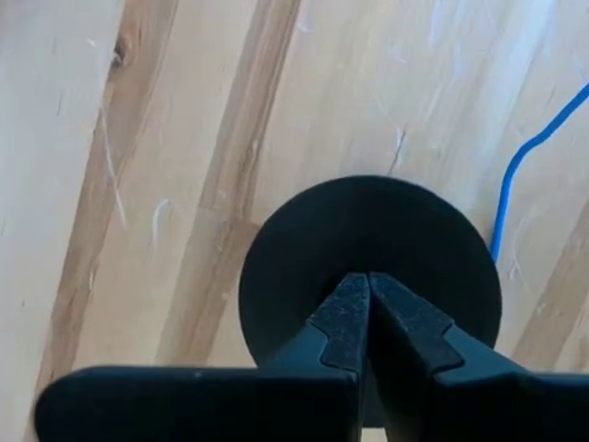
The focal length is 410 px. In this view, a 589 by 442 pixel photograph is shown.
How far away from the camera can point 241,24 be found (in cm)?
13.2

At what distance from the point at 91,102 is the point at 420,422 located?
140 millimetres

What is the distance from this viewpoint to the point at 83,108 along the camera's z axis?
14.3 centimetres

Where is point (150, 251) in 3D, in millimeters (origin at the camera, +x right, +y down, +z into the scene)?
(-50, 11, 143)

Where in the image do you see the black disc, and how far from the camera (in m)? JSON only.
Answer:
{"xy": [328, 240], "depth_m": 0.122}

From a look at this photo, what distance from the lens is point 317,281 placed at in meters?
0.122

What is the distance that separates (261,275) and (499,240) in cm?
7.6

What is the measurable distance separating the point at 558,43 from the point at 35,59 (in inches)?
6.69

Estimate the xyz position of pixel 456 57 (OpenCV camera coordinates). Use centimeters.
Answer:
(5.0, -5.1, 12.2)

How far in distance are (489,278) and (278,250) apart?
0.209 feet

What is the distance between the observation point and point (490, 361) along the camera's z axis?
0.192 ft

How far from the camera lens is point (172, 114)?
138 mm

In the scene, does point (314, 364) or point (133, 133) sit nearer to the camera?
point (314, 364)

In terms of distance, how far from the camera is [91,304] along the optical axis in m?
0.149

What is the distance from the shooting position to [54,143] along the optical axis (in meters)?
0.145

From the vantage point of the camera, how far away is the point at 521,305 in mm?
125

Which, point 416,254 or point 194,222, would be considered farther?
point 194,222
